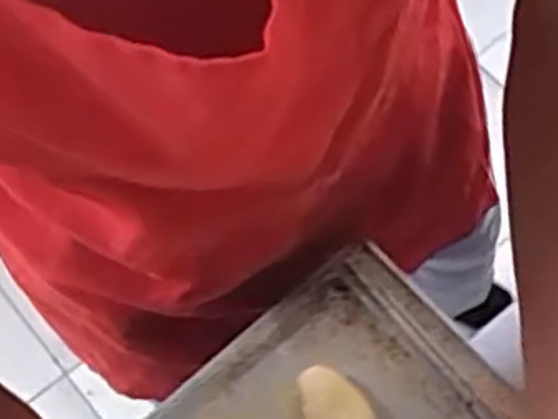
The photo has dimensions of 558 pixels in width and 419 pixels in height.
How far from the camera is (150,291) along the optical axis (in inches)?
23.56

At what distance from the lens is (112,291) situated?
607 millimetres

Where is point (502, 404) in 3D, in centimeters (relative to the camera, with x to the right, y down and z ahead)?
(14.6, 12.7, 58.3)

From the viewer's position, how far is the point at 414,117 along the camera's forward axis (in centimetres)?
65.2

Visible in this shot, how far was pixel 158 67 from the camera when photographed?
0.249m

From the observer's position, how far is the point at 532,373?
0.480m

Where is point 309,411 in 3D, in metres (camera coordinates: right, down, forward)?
(0.021, 0.130, 0.585)

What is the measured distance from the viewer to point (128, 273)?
23.00 inches

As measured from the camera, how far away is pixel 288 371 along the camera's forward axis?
0.609 meters

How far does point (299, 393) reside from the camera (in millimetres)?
598

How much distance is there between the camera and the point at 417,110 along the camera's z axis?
2.140ft

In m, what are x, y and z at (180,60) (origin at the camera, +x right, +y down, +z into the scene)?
(-0.024, -0.036, 0.244)
